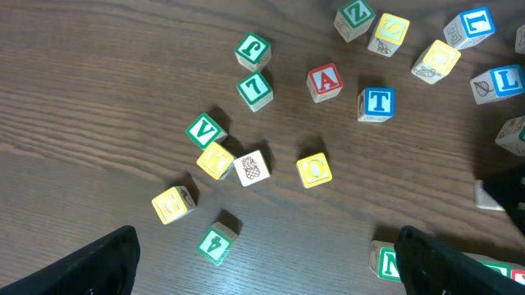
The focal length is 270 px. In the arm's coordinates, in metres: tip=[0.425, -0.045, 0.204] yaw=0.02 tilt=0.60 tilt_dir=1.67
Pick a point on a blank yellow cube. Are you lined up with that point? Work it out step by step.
Blank yellow cube: at (174, 204)
Going straight down, the gripper lands at: (272, 204)
Offset right in the image ≈ -0.103 m
Offset up in the image ≈ 0.000 m
Image right, in the arm's axes = (cos(yaw), sin(yaw)) = (cos(0.02), sin(0.02)) = (1.000, 0.020)
Image up, in the arm's axes = (-sin(yaw), cos(yaw)) = (-0.020, 1.000)
Move = offset right × image right + offset up × image up = -0.103 × (1.000, 0.020) + 0.000 × (-0.020, 1.000) = (-0.103, -0.002) m
Target = tip + move = (0.425, -0.045) + (-0.103, -0.002) = (0.322, -0.047) m
Length of the move = √((-0.103)² + (-0.002)²) = 0.103 m
Lined up (within 0.02 m)? 0.103 ≥ 0.02, so no
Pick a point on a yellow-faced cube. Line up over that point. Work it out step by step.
Yellow-faced cube: at (312, 165)
Going straight down, the gripper lands at: (272, 204)
Offset right in the image ≈ 0.041 m
Offset up in the image ≈ 0.043 m
Image right, in the arm's axes = (cos(yaw), sin(yaw)) = (cos(0.02), sin(0.02)) = (1.000, 0.020)
Image up, in the arm's axes = (-sin(yaw), cos(yaw)) = (-0.020, 1.000)
Move = offset right × image right + offset up × image up = 0.041 × (1.000, 0.020) + 0.043 × (-0.020, 1.000) = (0.040, 0.044) m
Target = tip + move = (0.425, -0.045) + (0.040, 0.044) = (0.465, -0.001) m
Length of the move = √(0.040² + 0.044²) = 0.059 m
Lined up before moving (within 0.02 m)? 0.059 ≥ 0.02, so no
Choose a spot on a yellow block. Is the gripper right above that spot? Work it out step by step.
Yellow block: at (441, 56)
Going straight down, the gripper lands at: (272, 204)
Offset right in the image ≈ 0.177 m
Offset up in the image ≈ 0.157 m
Image right, in the arm's axes = (cos(yaw), sin(yaw)) = (cos(0.02), sin(0.02)) = (1.000, 0.020)
Image up, in the arm's axes = (-sin(yaw), cos(yaw)) = (-0.020, 1.000)
Move = offset right × image right + offset up × image up = 0.177 × (1.000, 0.020) + 0.157 × (-0.020, 1.000) = (0.174, 0.161) m
Target = tip + move = (0.425, -0.045) + (0.174, 0.161) = (0.599, 0.116) m
Length of the move = √(0.174² + 0.161²) = 0.237 m
Lined up (within 0.02 m)? 0.237 ≥ 0.02, so no
